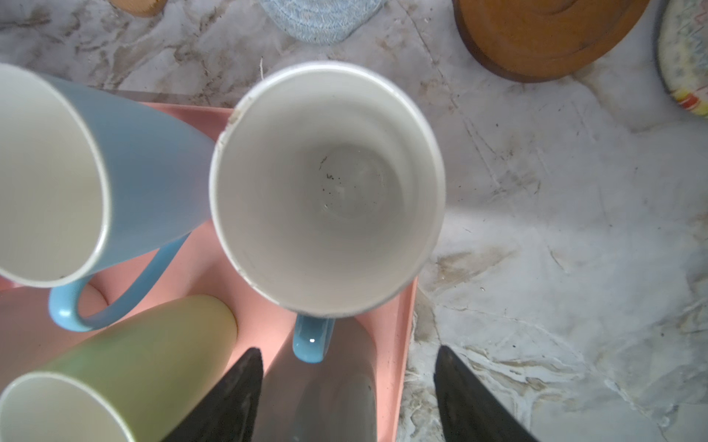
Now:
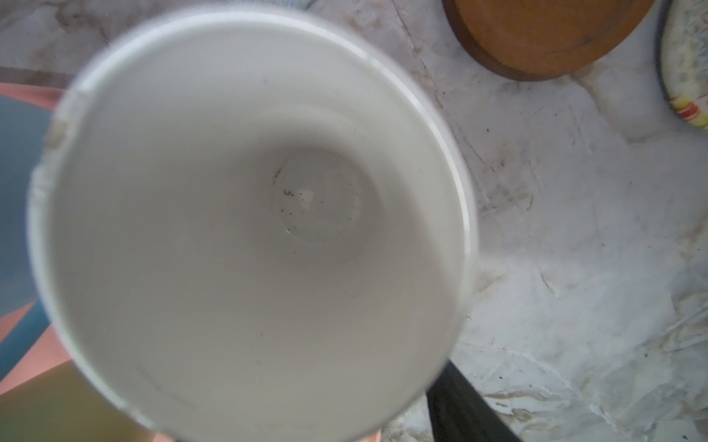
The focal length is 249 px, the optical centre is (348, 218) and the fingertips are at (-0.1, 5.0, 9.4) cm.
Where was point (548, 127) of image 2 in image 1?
[552, 121]
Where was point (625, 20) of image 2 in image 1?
[617, 27]
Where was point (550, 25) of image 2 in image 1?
[549, 36]
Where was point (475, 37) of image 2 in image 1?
[482, 50]
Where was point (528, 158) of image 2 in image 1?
[534, 148]
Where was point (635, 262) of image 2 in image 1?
[644, 242]
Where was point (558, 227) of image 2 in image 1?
[566, 208]
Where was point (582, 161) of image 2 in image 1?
[586, 150]
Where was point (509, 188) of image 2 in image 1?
[518, 174]
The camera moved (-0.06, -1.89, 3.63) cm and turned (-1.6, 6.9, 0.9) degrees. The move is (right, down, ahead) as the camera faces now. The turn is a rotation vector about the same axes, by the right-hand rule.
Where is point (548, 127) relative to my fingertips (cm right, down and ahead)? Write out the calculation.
Match in image 1: (552, 121)
Lens distortion: small
Corrected for the turn = (552, 121) rotated by (1.6, -6.9, -0.9) degrees = (507, 119)
Shift in x = 507 − 548 = -41 px
Pixels from centre = 507 − 348 = 159 px
Depth = (focal length × move right − pixels from centre × move ahead) ÷ shift = (249 × (-0.06) − 159 × 3.63) ÷ (-41) = (-14.94 − 577.17) ÷ (-41) = -592.11 ÷ (-41) = 14.4 cm
Right of the camera ≈ 11.6 cm
Down from the camera ≈ -5.0 cm
Offset = (right, down, depth) − fingertips = (11.6, -5.0, 14.4) − (-0.1, 5.0, 9.4) = (11.7, -10.0, 5.0) cm
Would the fingertips close on that exact spot? no
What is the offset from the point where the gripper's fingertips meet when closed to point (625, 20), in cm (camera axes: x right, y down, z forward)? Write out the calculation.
Match in image 1: (617, 27)
Lens distortion: small
Corrected for the turn = (617, 27) rotated by (1.6, -6.9, -0.9) degrees = (561, 34)
Shift in x = 561 − 625 = -64 px
Pixels from centre = 561 − 348 = 213 px
Depth = (focal length × move right − pixels from centre × move ahead) ÷ shift = (249 × (-0.06) − 213 × 3.63) ÷ (-64) = (-14.94 − 773.19) ÷ (-64) = -788.13 ÷ (-64) = 12.3 cm
Right of the camera ≈ 13.7 cm
Down from the camera ≈ -9.2 cm
Offset = (right, down, depth) − fingertips = (13.7, -9.2, 12.3) − (-0.1, 5.0, 9.4) = (13.8, -14.2, 2.9) cm
Would the fingertips close on that exact spot? no
